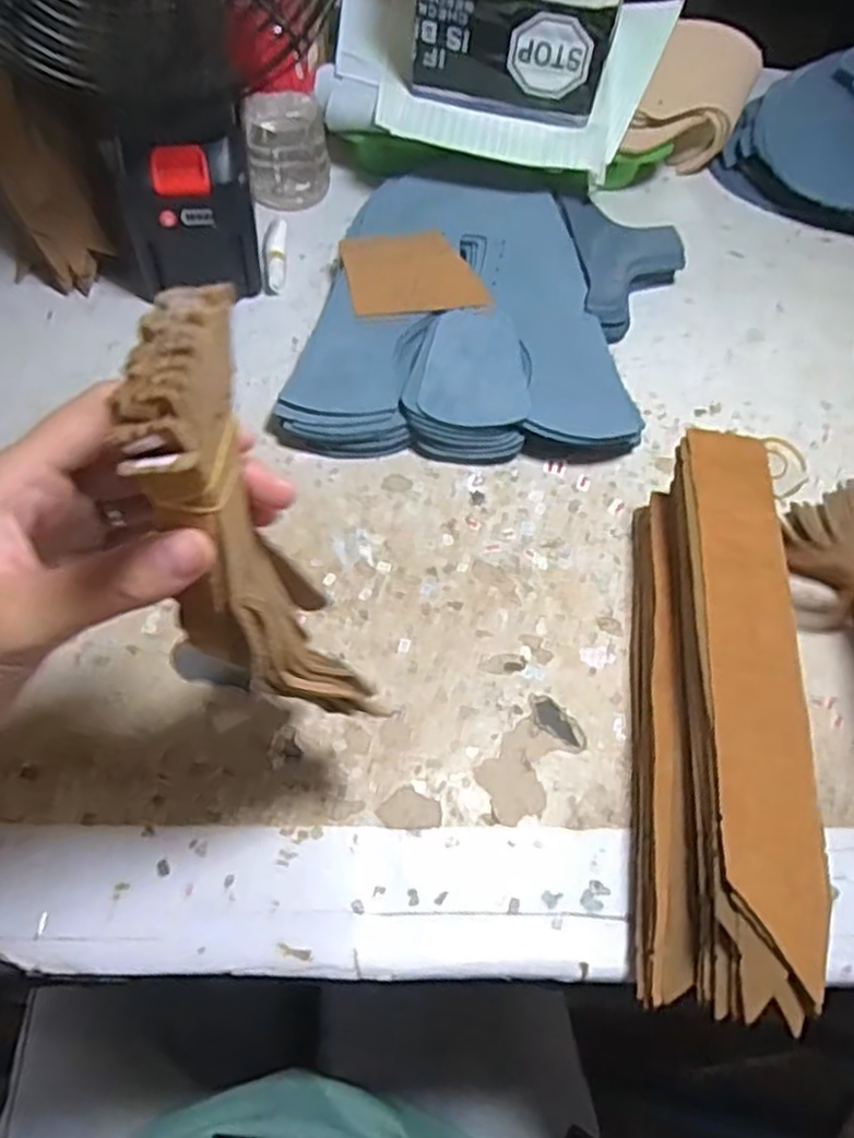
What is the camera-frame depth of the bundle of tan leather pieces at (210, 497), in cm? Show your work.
Edges: (174, 288), (326, 711)
True size across the view ≈ 14.2 cm
Apparent size = √((326 - 174)² + (711 - 288)²) = 449 px
Focal length ≈ 810 px
Depth = focal length × true size / apparent size = 810 × 14.2 / 449 = 25.6 cm
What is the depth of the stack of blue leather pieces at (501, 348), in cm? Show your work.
Edges: (269, 418), (642, 418)
True size across the view ≈ 24.1 cm
Apparent size = 642 - 269 = 373 px
Depth = focal length × true size / apparent size = 810 × 24.1 / 373 = 52.3 cm
